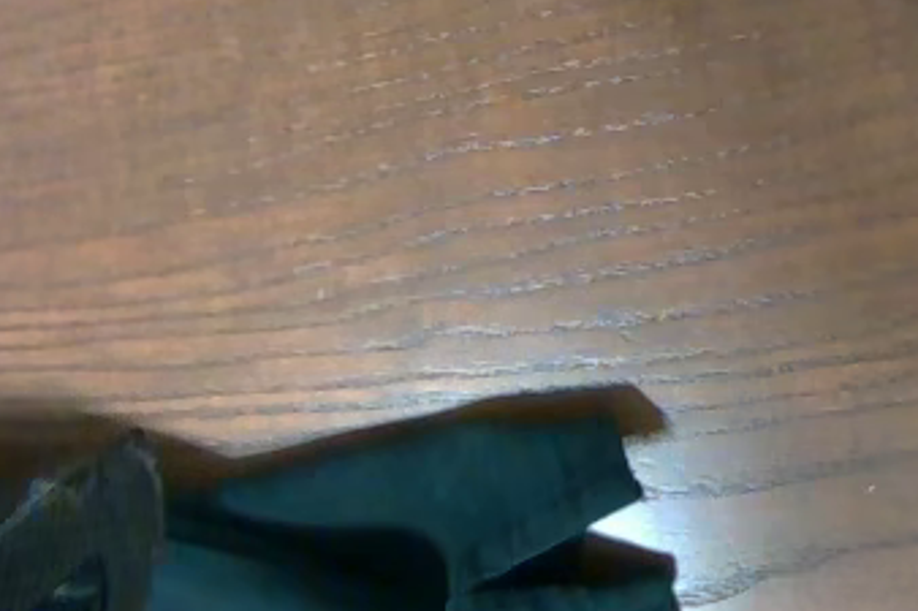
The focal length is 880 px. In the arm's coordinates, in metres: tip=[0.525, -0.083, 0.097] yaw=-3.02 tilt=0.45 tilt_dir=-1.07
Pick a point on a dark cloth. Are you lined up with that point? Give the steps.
Dark cloth: pixel (384, 560)
Spot straight below the gripper: (672, 329)
Error right in the image ~ -0.070 m
Error up in the image ~ -0.059 m
Image right, in the arm's axes = (cos(yaw), sin(yaw)) = (cos(-3.02), sin(-3.02)) = (-0.993, -0.121)
Image up, in the arm's axes = (-sin(yaw), cos(yaw)) = (0.121, -0.993)
Move = error right * image right + error up * image up = -0.070 * (-0.993, -0.121) + (-0.059) * (0.121, -0.993) = (0.062, 0.067) m
Goal = tip + move = (0.525, -0.083) + (0.062, 0.067) = (0.587, -0.016) m
Length of the move = sqrt(0.062**2 + 0.067**2) = 0.091 m
Lined up (within 0.02 m)? 0.091 >= 0.02, so no
